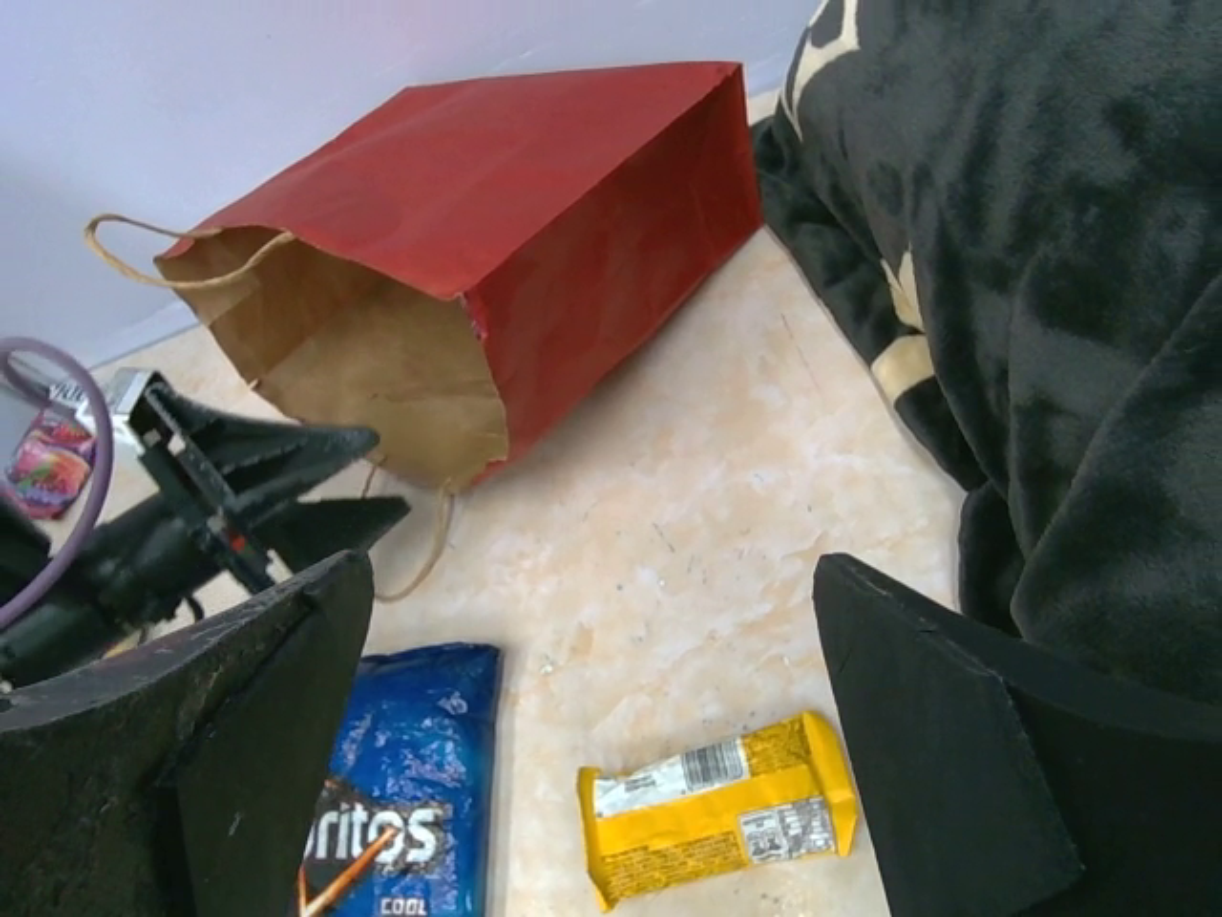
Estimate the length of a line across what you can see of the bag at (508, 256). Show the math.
True size ~ 39.6 cm
Opposite edges: (238, 368), (750, 156)
Size in the image = sqrt((750 - 238)**2 + (368 - 156)**2) = 554 px
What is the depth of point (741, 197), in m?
0.501
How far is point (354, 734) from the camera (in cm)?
42.1
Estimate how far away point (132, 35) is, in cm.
58.7
